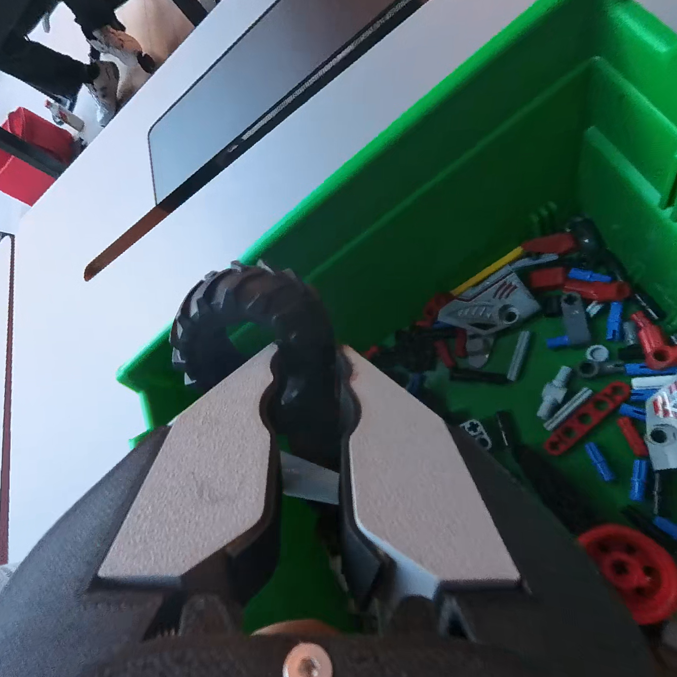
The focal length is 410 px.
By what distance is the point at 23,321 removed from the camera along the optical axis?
1.531 ft

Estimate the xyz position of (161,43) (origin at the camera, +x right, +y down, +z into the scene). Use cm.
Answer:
(-83.6, -135.4, 204.1)

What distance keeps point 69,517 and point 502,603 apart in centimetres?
7.4

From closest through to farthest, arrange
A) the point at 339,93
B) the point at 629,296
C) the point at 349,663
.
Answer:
the point at 349,663, the point at 629,296, the point at 339,93

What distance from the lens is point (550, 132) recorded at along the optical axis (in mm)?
154

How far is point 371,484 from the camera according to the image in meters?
0.077

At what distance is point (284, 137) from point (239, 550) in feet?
1.018

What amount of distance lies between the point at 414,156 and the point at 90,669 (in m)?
0.150

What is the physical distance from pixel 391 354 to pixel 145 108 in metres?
0.391

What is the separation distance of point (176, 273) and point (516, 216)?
262 mm

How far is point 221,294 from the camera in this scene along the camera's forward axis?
117 millimetres

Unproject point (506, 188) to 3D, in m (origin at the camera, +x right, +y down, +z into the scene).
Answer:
(0.063, -0.055, 0.168)

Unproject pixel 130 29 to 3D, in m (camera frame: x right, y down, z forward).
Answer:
(-1.087, -1.570, 2.255)

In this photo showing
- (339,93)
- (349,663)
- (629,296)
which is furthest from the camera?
(339,93)

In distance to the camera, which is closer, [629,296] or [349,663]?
[349,663]

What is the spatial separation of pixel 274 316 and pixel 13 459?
461 millimetres

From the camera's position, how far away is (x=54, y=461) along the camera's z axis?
36.5 cm

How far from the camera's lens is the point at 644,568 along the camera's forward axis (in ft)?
0.456

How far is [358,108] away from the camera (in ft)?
0.941

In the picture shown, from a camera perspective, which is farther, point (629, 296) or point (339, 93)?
point (339, 93)

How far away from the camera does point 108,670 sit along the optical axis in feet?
0.143

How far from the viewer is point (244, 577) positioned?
0.065 m
